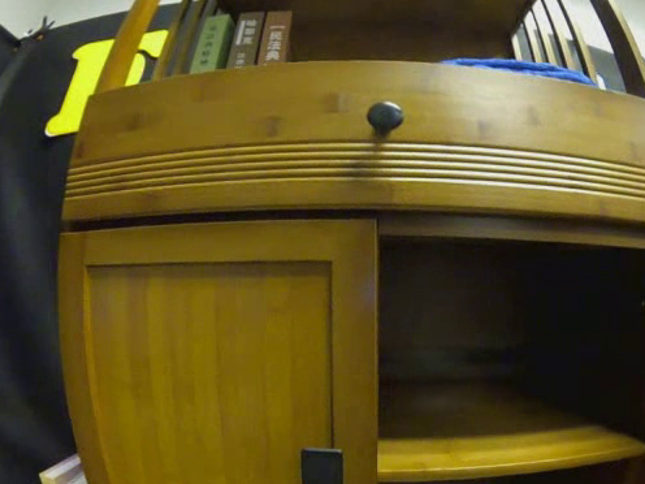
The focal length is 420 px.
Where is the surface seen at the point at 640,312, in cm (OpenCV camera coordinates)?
(29.7, 6.3, 30.3)

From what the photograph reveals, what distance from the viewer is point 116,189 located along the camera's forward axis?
32.8 cm

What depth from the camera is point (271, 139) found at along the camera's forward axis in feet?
1.064

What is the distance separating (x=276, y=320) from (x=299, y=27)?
0.750m

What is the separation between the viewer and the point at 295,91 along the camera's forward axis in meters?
0.333

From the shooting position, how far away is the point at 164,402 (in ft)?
1.006

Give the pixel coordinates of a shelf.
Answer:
[501, 445]

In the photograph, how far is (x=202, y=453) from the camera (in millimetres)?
298

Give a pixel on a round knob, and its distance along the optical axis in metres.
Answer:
[385, 115], 0.295 metres

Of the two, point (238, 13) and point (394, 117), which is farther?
point (238, 13)

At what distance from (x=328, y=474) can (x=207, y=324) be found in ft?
0.522

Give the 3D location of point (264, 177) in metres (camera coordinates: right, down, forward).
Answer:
(-0.045, -0.057, 0.318)

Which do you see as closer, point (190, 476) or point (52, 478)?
point (190, 476)

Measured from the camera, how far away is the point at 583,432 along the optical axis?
0.310m

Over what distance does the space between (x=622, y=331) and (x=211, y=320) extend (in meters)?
0.394

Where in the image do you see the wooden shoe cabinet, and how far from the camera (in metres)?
(371, 178), 0.308 metres

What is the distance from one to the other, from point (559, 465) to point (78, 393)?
435mm

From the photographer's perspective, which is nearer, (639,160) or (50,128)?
(639,160)

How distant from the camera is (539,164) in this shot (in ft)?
0.958

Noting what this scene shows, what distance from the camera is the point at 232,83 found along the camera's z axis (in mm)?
343
